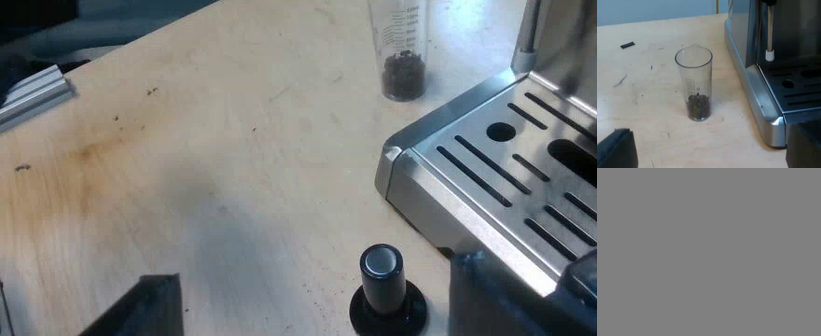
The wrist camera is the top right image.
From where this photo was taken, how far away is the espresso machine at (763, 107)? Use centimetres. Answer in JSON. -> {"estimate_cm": 35.5}
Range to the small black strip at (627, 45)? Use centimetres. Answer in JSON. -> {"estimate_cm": 59.3}
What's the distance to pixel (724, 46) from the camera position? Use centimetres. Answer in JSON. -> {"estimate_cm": 57.2}
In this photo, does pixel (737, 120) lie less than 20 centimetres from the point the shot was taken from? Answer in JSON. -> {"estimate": false}
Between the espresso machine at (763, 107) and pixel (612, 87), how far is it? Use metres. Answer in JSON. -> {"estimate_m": 0.294}
